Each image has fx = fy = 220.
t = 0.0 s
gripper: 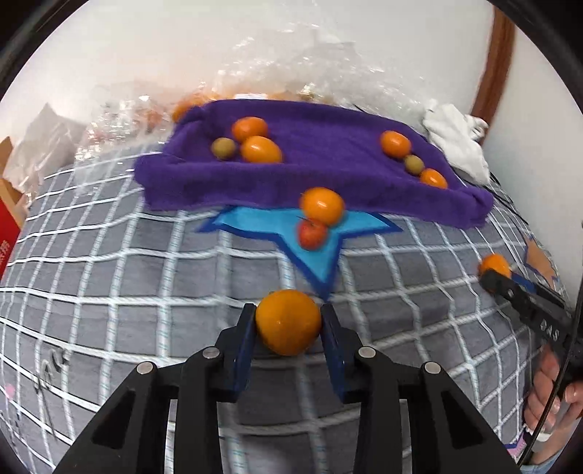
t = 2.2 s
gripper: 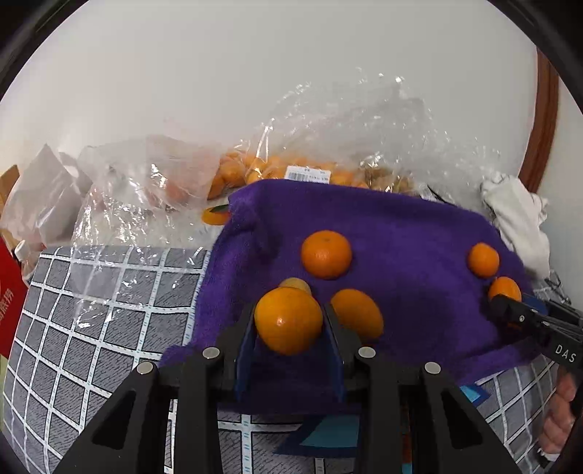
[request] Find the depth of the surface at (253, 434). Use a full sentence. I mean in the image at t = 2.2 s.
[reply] The estimated depth of the surface at (253, 434) from the camera is 9.9 centimeters.
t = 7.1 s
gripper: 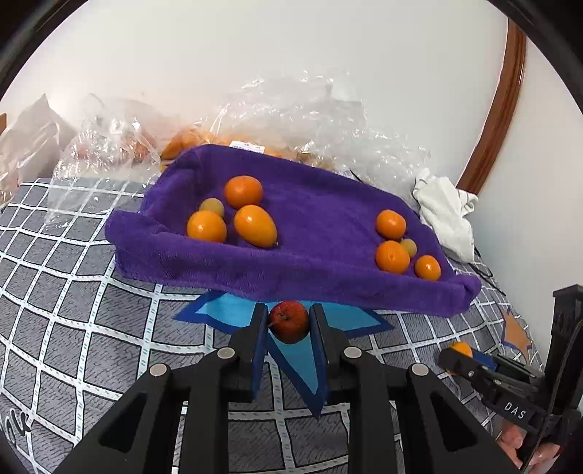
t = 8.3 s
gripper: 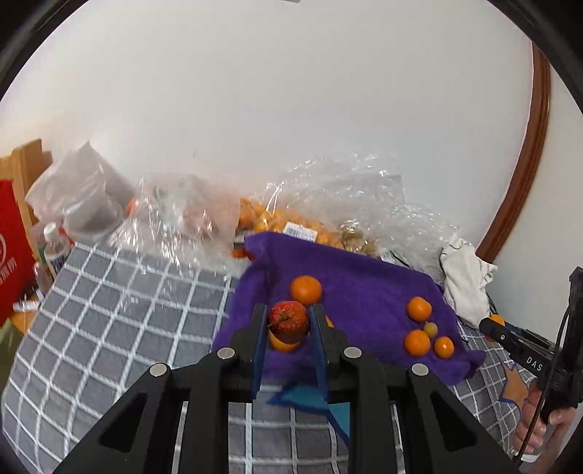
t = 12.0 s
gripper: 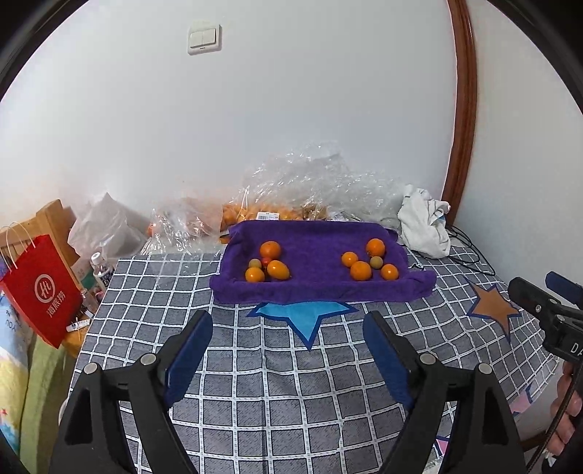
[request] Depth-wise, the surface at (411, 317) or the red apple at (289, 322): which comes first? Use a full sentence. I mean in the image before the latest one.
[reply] From the camera's viewpoint, the closer of the surface at (411, 317) and the red apple at (289, 322) is the red apple at (289, 322).
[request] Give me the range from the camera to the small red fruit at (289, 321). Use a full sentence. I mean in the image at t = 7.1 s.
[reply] The distance from the camera to the small red fruit at (289, 321) comes out to 10.4 centimeters.
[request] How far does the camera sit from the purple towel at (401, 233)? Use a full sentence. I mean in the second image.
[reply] The purple towel at (401, 233) sits 23.7 centimeters from the camera.
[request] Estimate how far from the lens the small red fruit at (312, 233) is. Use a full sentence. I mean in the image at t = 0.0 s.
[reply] The image puts the small red fruit at (312, 233) at a depth of 15.4 centimeters.
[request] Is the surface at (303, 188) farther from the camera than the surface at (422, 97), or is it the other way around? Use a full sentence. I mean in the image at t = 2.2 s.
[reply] For the surface at (303, 188) versus the surface at (422, 97), the deeper object is the surface at (422, 97).
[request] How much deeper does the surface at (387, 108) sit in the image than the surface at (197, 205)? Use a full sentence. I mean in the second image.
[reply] Compared with the surface at (197, 205), the surface at (387, 108) is farther from the lens by 6.4 centimeters.
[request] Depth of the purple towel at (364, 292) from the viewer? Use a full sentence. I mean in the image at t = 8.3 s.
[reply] Seen from the camera, the purple towel at (364, 292) lies at a depth of 34.3 centimeters.
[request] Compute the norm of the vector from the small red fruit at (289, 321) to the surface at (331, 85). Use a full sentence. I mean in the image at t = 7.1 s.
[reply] The estimated distance from the surface at (331, 85) to the small red fruit at (289, 321) is 44.1 centimeters.
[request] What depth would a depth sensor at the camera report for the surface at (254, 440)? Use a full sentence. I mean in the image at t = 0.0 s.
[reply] The surface at (254, 440) sits 8.3 centimeters from the camera.
